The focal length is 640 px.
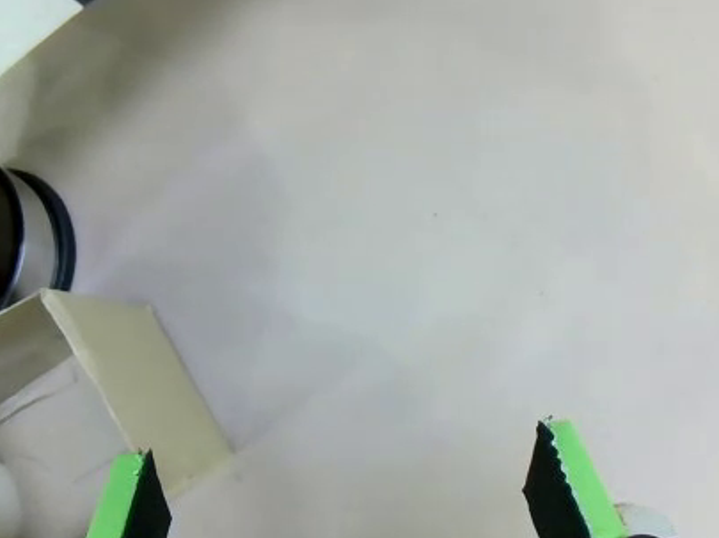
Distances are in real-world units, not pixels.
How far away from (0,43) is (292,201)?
149.7 cm

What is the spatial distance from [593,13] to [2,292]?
0.321m

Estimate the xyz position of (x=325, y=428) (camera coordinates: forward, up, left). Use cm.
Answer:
(28.2, -7.1, 1.5)

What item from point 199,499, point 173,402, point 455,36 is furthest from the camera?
point 455,36

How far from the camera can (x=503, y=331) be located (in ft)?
0.927

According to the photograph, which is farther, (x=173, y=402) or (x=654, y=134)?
(x=654, y=134)

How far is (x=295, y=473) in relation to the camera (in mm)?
279

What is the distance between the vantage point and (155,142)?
0.314 meters

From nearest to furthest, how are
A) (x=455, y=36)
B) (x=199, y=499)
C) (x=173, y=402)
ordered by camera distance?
1. (x=173, y=402)
2. (x=199, y=499)
3. (x=455, y=36)

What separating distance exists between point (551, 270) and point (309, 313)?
0.112 meters

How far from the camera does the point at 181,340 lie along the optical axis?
29.5 cm

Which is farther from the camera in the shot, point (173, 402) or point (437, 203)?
point (437, 203)

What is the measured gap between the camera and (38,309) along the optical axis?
0.737 feet

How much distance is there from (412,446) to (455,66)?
18.2cm

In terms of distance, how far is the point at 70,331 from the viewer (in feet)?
0.686

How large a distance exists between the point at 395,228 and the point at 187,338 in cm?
11.0

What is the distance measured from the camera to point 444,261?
0.290m

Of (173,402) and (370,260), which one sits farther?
(370,260)

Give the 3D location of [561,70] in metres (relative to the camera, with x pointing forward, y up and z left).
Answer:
(0.302, 0.099, -0.102)

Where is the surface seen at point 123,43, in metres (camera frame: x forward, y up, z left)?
(0.328, 0.127, 0.129)

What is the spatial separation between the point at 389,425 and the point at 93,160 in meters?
0.202

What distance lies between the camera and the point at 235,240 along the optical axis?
30.1 centimetres

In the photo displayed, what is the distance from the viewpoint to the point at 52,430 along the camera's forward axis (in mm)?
293
